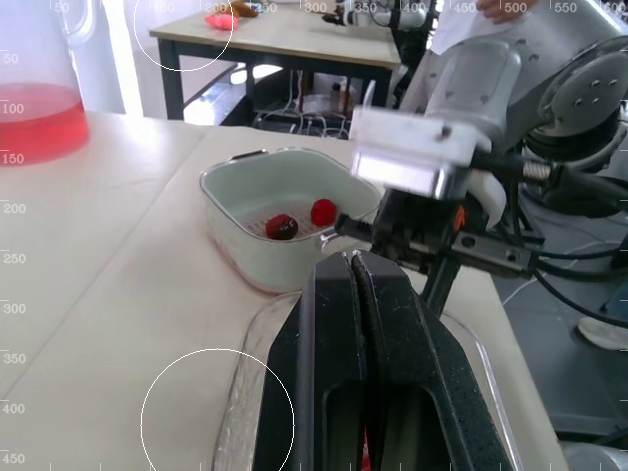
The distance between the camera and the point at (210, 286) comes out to 35.9 centimeters.
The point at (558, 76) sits 19.6 centimeters from the camera.
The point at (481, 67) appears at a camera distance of 19.2 centimeters.
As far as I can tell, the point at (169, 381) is 27.8 centimeters from the camera.
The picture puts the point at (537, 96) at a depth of 20.1 centimeters.
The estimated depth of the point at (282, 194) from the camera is 46.7 centimeters.
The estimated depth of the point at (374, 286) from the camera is 7.1 centimeters.
